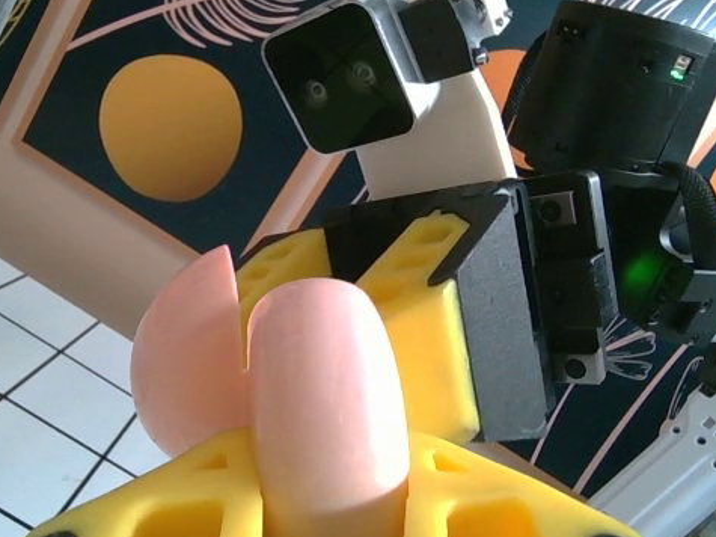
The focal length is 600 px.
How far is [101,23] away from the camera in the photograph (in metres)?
0.676

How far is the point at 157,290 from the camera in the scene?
0.752m

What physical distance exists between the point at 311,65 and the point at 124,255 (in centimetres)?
63.6

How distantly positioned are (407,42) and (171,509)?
14.0cm

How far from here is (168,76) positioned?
27.19 inches

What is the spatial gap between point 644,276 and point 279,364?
228 millimetres

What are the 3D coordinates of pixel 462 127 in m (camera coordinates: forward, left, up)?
(0.185, -0.032, 0.044)

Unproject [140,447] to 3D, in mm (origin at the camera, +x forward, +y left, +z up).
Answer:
(549, 203, -166)

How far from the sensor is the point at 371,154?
0.199 m

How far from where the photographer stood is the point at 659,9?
26.58 inches

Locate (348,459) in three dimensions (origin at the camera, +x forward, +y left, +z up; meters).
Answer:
(0.072, 0.001, -0.023)

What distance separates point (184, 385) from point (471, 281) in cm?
6.1

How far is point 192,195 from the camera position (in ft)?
2.380

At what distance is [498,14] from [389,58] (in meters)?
0.044

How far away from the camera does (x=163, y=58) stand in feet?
2.250

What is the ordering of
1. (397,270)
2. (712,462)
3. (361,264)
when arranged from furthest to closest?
(712,462), (361,264), (397,270)

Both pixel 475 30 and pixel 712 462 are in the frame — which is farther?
pixel 712 462

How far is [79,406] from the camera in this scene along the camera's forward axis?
54.3cm

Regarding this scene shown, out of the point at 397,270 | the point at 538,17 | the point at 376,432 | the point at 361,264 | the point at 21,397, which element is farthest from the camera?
the point at 538,17

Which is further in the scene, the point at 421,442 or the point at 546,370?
the point at 546,370

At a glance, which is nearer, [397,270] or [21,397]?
[397,270]

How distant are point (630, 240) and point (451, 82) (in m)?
0.132

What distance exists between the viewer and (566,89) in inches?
8.71
